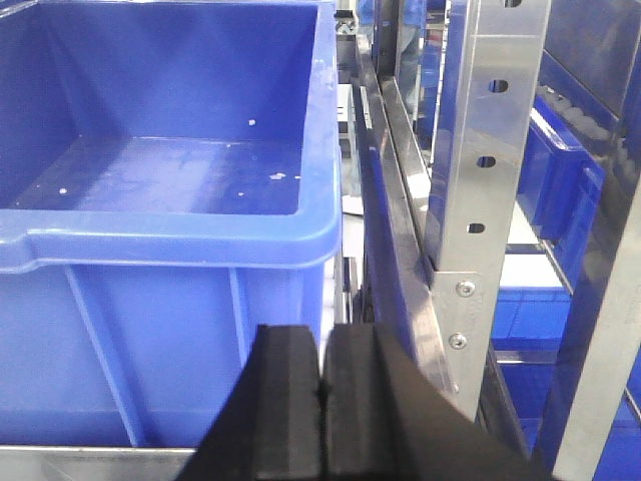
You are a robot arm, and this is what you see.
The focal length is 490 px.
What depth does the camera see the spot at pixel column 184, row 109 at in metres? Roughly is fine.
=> Maybe 0.63 m.
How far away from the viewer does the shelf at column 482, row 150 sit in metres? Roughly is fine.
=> About 0.33 m.
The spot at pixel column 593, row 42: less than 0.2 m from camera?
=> no
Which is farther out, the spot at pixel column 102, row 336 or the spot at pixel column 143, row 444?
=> The spot at pixel column 143, row 444 is further away.
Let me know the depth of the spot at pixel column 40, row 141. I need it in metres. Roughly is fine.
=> Depth: 0.56 m.
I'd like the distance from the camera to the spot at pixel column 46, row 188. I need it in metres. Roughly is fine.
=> It's about 0.54 m away.
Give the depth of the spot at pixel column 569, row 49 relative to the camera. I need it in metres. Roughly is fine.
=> Close to 0.42 m.
